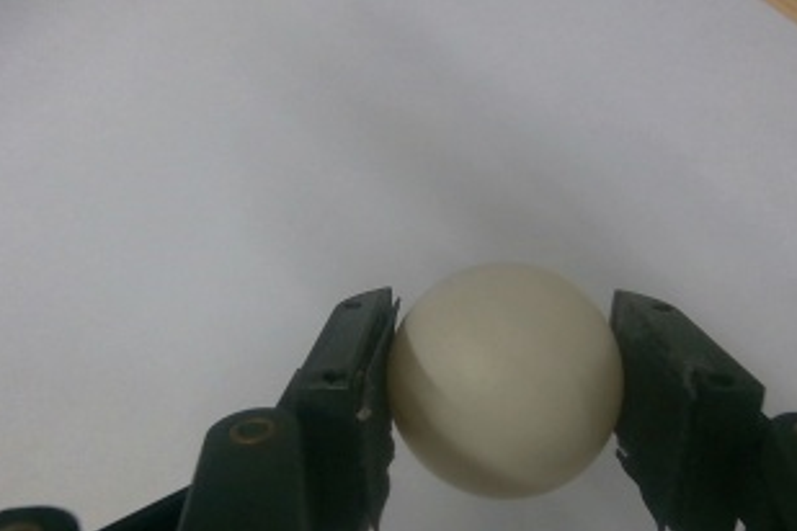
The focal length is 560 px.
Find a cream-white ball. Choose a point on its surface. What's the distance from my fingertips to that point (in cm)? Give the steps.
Where the fingertips would meet: pixel (489, 338), depth ≈ 11.2 cm
Cream-white ball: pixel (506, 382), depth ≈ 7.7 cm
Forward = object depth − fingertip depth = 7.7 − 11.2 = -3.5 cm
Right of the fingertips ≈ 0.0 cm
Down from the fingertips ≈ 0.4 cm
Straight-line distance = √(forward² + right² + down²) = √((-3.5)² + 0.0² + 0.4²) = 3.5 cm
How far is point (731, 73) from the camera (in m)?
0.209
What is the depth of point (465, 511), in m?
0.172
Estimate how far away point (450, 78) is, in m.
0.205
